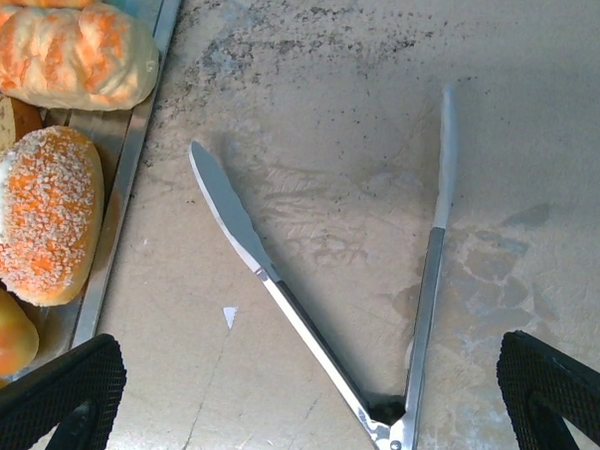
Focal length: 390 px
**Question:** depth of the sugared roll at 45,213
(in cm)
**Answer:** 22

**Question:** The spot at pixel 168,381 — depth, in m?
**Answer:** 0.25

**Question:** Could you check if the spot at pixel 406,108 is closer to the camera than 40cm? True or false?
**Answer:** True.

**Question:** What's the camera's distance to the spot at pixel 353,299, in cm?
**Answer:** 25

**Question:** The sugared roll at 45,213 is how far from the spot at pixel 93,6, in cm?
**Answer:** 13

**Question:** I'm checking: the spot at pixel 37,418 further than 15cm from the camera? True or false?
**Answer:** False.

